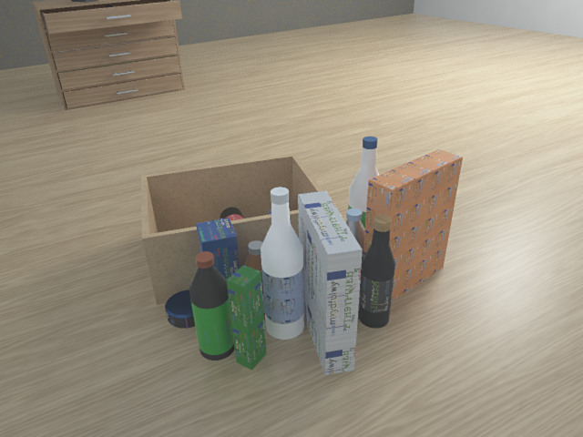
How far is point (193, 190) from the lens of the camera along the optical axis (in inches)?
47.18

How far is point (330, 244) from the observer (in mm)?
714

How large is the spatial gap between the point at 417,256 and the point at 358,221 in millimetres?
156

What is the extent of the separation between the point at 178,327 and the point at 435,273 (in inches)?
22.58

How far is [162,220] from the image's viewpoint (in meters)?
1.216

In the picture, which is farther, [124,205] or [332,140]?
[332,140]

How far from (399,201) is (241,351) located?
39.0 centimetres

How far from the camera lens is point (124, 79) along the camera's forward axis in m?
2.259

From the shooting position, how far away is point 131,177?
60.68 inches

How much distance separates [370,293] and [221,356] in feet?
0.979

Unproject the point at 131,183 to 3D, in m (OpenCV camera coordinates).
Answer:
(-0.519, -0.114, 1.500)

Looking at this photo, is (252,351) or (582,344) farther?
(582,344)

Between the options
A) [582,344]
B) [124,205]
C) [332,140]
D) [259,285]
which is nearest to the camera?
[259,285]

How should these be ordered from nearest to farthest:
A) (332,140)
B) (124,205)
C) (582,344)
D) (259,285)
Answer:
1. (259,285)
2. (582,344)
3. (124,205)
4. (332,140)

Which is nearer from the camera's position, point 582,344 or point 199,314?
point 199,314

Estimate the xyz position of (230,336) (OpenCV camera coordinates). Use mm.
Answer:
(-111, 216, 853)

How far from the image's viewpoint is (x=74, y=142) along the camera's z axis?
1831 mm

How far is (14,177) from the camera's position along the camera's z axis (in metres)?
1.566

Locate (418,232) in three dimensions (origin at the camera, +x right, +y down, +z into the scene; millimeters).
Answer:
(252, 28, 946)

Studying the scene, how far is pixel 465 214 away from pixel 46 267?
3.563 ft

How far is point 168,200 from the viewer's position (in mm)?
1193

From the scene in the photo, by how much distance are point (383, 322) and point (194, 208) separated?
1.892 ft

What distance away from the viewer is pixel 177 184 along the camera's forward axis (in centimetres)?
117.7
